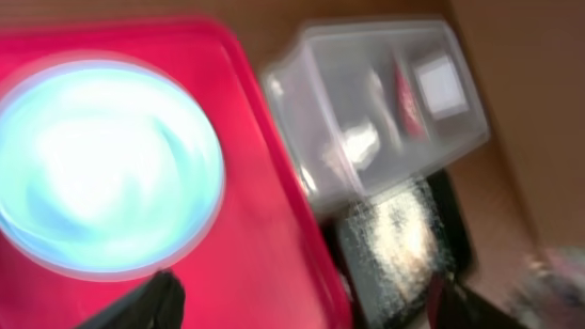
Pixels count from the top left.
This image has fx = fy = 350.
What's the camera's distance to pixel (x=218, y=175)?
Answer:
approximately 13.7 in
Which is further off, pixel (x=50, y=233) or pixel (x=334, y=215)?
Answer:
pixel (x=334, y=215)
I'd like the distance from the camera to pixel (x=217, y=100).
Answer:
approximately 15.1 in
Estimate how far pixel (x=50, y=116) lies from pixel (x=334, y=215) in the physical scene.
Answer:
approximately 12.3 in
Let me know the depth of pixel (x=300, y=175).
Answer:
approximately 16.6 in
Pixel (x=523, y=57) is how far from the camera?
Answer:
approximately 26.8 in
